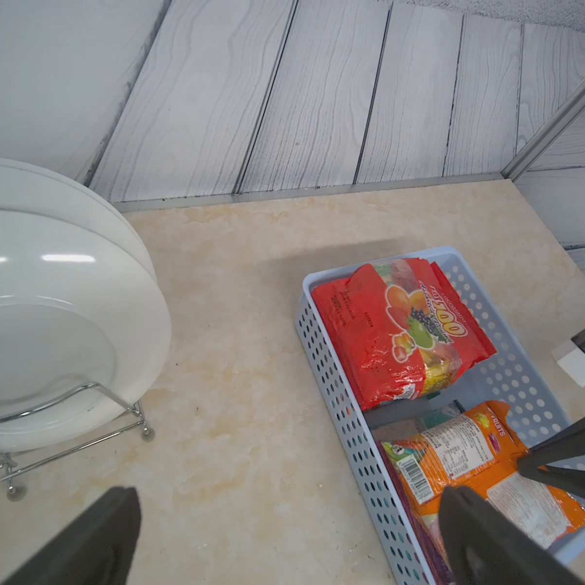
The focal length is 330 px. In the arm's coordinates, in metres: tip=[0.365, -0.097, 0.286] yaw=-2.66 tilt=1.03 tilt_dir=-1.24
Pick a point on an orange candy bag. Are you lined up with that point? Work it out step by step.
Orange candy bag: at (468, 452)
Going straight down, the gripper lands at: (215, 513)
Offset right in the picture ≈ 0.229 m
Offset up in the picture ≈ 0.046 m
Picture right, in the arm's axes = (cos(yaw), sin(yaw)) = (cos(-2.66), sin(-2.66)) = (-0.886, -0.463)
Picture up, in the arm's axes = (-sin(yaw), cos(yaw)) = (0.463, -0.886)
Move = offset right × picture right + offset up × picture up = 0.229 × (-0.886, -0.463) + 0.046 × (0.463, -0.886) = (-0.182, -0.147) m
New position = tip + move = (0.365, -0.097) + (-0.182, -0.147) = (0.183, -0.244) m
Distance to move = √((-0.182)² + (-0.147)²) = 0.234 m
Lined up (within 0.02 m)? 0.234 ≥ 0.02, so no
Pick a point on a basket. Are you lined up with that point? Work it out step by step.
Basket: at (500, 379)
Going straight down, the gripper lands at: (215, 513)
Offset right in the picture ≈ 0.354 m
Offset up in the picture ≈ 0.142 m
Picture right, in the arm's axes = (cos(yaw), sin(yaw)) = (cos(-2.66), sin(-2.66)) = (-0.886, -0.463)
Picture up, in the arm's axes = (-sin(yaw), cos(yaw)) = (0.463, -0.886)
Move = offset right × picture right + offset up × picture up = 0.354 × (-0.886, -0.463) + 0.142 × (0.463, -0.886) = (-0.248, -0.290) m
New position = tip + move = (0.365, -0.097) + (-0.248, -0.290) = (0.117, -0.387) m
Distance to move = √((-0.248)² + (-0.290)²) = 0.382 m
Lined up (within 0.02 m)? 0.382 ≥ 0.02, so no
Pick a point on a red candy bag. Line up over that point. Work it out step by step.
Red candy bag: at (403, 330)
Going straight down, the gripper lands at: (215, 513)
Offset right in the picture ≈ 0.166 m
Offset up in the picture ≈ 0.149 m
Picture right, in the arm's axes = (cos(yaw), sin(yaw)) = (cos(-2.66), sin(-2.66)) = (-0.886, -0.463)
Picture up, in the arm's axes = (-sin(yaw), cos(yaw)) = (0.463, -0.886)
Move = offset right × picture right + offset up × picture up = 0.166 × (-0.886, -0.463) + 0.149 × (0.463, -0.886) = (-0.078, -0.209) m
New position = tip + move = (0.365, -0.097) + (-0.078, -0.209) = (0.287, -0.306) m
Distance to move = √((-0.078)² + (-0.209)²) = 0.223 m
Already lined up (within 0.02 m)? 0.223 ≥ 0.02, so no
